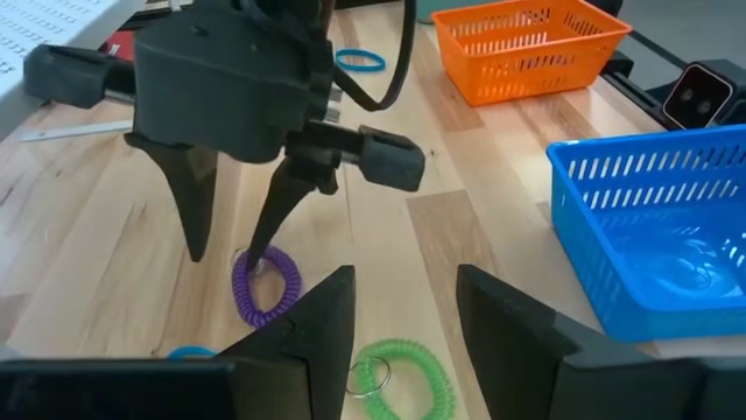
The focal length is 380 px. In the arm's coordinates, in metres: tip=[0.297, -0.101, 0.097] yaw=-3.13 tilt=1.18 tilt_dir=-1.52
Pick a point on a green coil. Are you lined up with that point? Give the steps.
Green coil: pixel (401, 372)
Spot straight below the gripper: (417, 414)
Offset right in the image ~ -0.007 m
Offset up in the image ~ 0.020 m
Image right, in the arm's axes = (cos(yaw), sin(yaw)) = (cos(-3.13), sin(-3.13)) = (-1.000, -0.012)
Image up, in the arm's axes = (-sin(yaw), cos(yaw)) = (0.012, -1.000)
Move = offset right * image right + offset up * image up = -0.007 * (-1.000, -0.012) + 0.020 * (0.012, -1.000) = (0.007, -0.020) m
Goal = tip + move = (0.297, -0.101) + (0.007, -0.020) = (0.304, -0.121) m
Distance to move = sqrt(0.007**2 + (-0.020)**2) = 0.021 m
Lined up (within 0.02 m)? 0.021 >= 0.02, so no
